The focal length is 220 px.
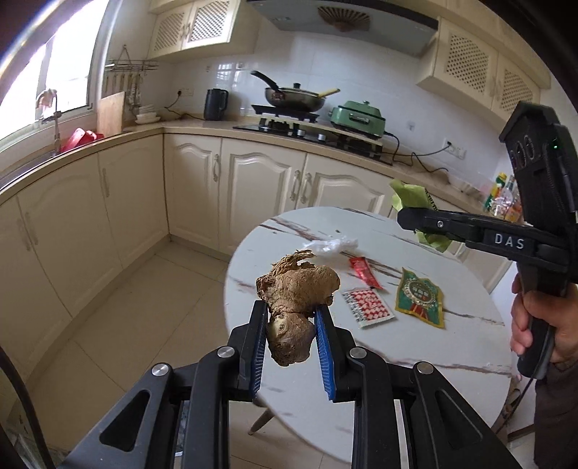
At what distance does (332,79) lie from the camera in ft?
3.54

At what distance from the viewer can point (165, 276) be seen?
1.17 m

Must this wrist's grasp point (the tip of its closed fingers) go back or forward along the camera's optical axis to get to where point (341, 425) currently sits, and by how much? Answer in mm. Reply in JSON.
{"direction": "forward", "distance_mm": 44}

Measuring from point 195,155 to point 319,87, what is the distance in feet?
2.80

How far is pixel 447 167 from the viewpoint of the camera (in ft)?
3.77

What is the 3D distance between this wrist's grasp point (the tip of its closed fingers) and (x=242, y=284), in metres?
0.19

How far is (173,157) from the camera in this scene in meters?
1.04

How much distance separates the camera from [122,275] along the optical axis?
40.59 inches

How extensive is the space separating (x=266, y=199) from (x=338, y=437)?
98.9 cm

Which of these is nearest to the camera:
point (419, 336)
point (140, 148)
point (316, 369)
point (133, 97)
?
point (316, 369)

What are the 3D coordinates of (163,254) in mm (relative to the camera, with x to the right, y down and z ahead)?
(-814, 8, 1307)

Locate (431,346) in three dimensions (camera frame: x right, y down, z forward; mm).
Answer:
(204, 135, 265)

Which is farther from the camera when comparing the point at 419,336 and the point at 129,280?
the point at 129,280

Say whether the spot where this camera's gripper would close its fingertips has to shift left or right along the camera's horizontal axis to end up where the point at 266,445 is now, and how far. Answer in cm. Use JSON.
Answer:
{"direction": "left", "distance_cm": 8.8}

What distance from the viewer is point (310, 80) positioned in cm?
111.5

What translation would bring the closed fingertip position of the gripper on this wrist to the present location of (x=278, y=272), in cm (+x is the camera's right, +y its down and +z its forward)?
(-0.7, -2.3, 0.6)

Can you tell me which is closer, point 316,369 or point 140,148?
point 316,369

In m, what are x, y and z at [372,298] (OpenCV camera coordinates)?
(0.125, 0.069, 0.330)

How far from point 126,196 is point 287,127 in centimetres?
88.2

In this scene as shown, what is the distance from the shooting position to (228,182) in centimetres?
104.7

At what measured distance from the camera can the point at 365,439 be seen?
0.04 meters

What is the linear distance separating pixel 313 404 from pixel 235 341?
16.0 cm

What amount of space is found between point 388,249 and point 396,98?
3.875 feet

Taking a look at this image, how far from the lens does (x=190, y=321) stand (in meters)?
0.98

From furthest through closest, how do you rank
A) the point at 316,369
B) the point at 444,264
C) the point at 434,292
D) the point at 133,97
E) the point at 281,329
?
the point at 133,97 > the point at 444,264 > the point at 434,292 > the point at 316,369 > the point at 281,329

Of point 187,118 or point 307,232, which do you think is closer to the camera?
point 307,232

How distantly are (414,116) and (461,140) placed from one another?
0.36 m
